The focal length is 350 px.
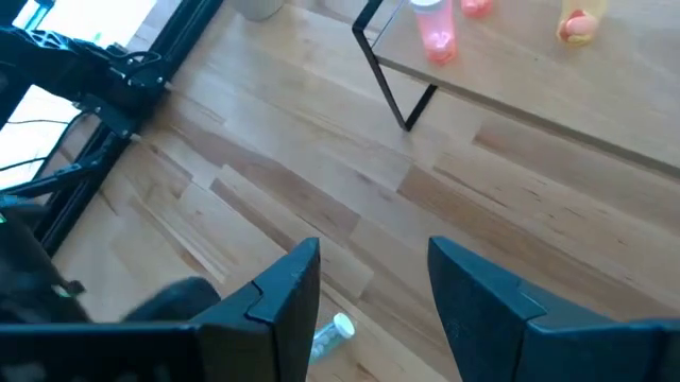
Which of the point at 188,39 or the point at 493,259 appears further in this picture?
the point at 188,39

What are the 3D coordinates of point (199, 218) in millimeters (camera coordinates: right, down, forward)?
(-219, 39, 506)

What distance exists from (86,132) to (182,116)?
252mm

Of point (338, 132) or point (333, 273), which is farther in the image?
point (338, 132)

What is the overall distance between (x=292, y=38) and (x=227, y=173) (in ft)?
0.76

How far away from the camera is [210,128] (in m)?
0.55

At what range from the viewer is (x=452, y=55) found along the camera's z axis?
0.842ft

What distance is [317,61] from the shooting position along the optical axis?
0.51 meters

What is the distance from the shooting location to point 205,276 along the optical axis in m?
0.47

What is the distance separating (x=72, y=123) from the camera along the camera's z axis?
701 millimetres

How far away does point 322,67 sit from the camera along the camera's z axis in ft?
1.64

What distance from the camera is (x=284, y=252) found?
438 millimetres

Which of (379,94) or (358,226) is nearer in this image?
(358,226)

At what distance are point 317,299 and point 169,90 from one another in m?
0.64

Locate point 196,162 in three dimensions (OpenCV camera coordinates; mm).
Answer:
(-238, -45, 540)

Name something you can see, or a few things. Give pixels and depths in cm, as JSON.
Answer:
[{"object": "pale capped bottle", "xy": [332, 331], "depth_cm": 37.9}]

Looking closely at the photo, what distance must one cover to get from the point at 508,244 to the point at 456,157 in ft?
0.36

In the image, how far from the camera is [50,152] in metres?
0.70
